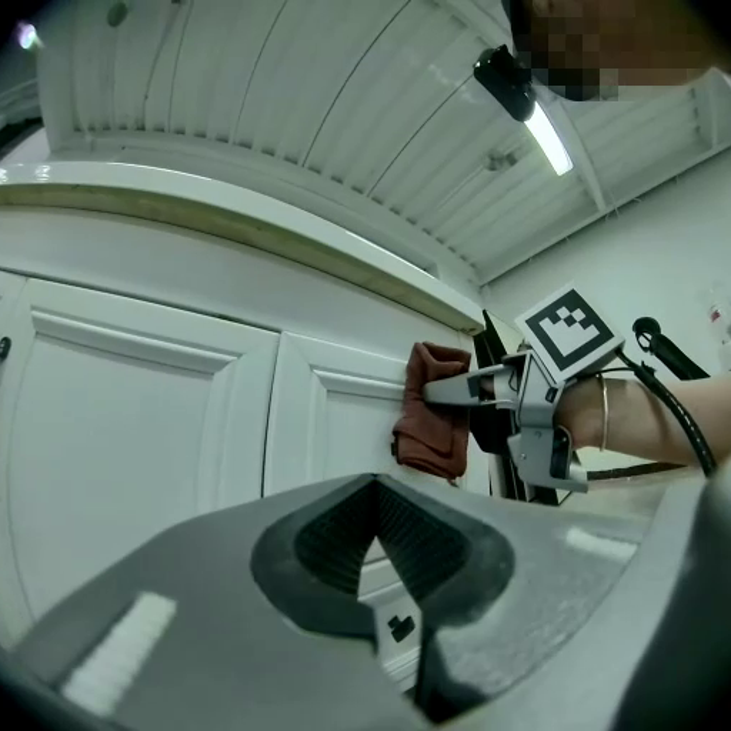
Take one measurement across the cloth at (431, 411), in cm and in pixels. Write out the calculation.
Physical size ~ 7.1 cm
Edges: (402, 409), (467, 415)
Size in the image = sqrt((467 - 402)**2 + (415 - 409)**2) = 65 px
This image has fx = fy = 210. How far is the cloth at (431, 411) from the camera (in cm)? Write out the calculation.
Depth = focal length * physical size / size in the image = 210 * 7.1 / 65 = 22.9 cm
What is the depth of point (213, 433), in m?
0.145
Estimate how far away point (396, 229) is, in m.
2.148
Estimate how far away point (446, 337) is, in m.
0.355
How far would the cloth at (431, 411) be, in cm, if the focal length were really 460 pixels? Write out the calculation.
Depth = focal length * physical size / size in the image = 460 * 7.1 / 65 = 50.2 cm
